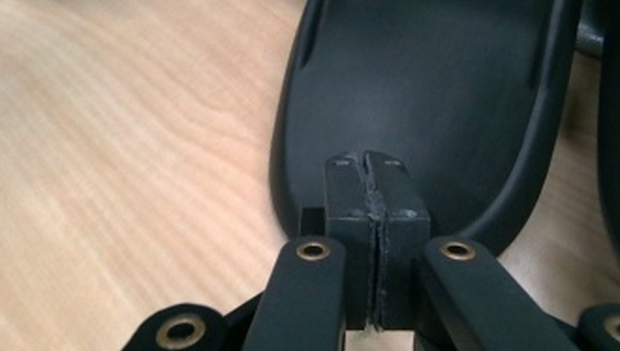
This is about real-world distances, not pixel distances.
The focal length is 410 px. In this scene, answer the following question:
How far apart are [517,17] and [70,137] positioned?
20.0 centimetres

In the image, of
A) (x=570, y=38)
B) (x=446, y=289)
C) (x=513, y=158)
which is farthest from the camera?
(x=570, y=38)

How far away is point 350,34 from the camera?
0.544 ft

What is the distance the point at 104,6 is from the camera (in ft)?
0.800

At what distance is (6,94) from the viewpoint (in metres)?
0.219

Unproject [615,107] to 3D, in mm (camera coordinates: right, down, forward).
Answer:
(84, -19, 107)

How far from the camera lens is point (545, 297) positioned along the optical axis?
0.121 metres

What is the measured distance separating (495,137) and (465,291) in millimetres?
76

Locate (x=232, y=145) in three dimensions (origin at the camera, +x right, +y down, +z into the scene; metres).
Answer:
(-0.033, -0.013, 0.173)

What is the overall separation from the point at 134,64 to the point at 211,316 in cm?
18.5

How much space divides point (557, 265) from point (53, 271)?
179 mm

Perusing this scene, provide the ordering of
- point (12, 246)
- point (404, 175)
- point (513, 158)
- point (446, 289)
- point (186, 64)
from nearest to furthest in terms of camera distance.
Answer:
point (446, 289) < point (404, 175) < point (513, 158) < point (12, 246) < point (186, 64)

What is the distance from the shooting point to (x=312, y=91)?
0.524 ft

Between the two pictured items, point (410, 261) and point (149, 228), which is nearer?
point (410, 261)

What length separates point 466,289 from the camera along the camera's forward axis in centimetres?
6.3

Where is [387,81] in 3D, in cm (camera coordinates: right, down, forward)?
(3.0, -3.6, 15.3)

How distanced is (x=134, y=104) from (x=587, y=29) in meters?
0.200

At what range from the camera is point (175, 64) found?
0.205 meters

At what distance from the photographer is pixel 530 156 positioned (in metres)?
0.116

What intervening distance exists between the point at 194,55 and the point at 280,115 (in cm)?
7.4

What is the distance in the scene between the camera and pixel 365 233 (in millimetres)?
79

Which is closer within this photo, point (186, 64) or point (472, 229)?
point (472, 229)

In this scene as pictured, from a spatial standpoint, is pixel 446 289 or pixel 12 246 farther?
pixel 12 246
